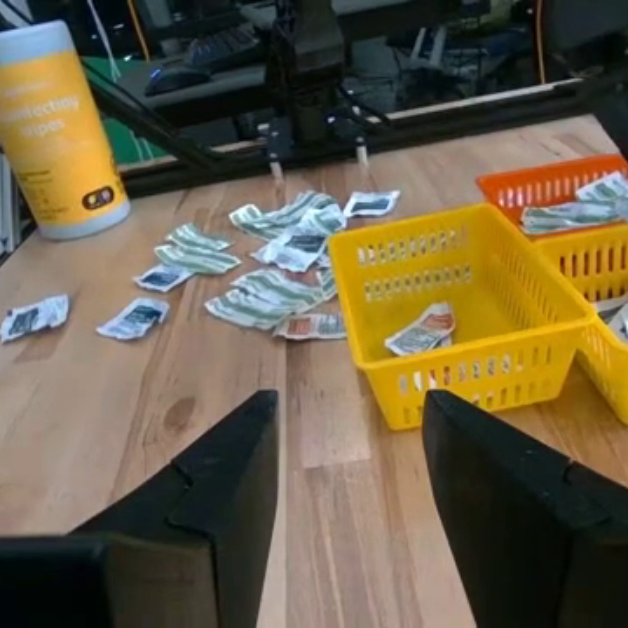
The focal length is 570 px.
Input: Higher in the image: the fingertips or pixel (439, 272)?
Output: pixel (439, 272)
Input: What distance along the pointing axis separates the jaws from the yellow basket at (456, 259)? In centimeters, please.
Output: 28.1 centimeters
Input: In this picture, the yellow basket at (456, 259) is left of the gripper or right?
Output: right
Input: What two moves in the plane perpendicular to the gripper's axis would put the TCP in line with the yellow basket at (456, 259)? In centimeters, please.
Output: 9.2 centimeters right, then 4.3 centimeters down
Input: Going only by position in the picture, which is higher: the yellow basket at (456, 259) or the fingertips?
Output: the yellow basket at (456, 259)
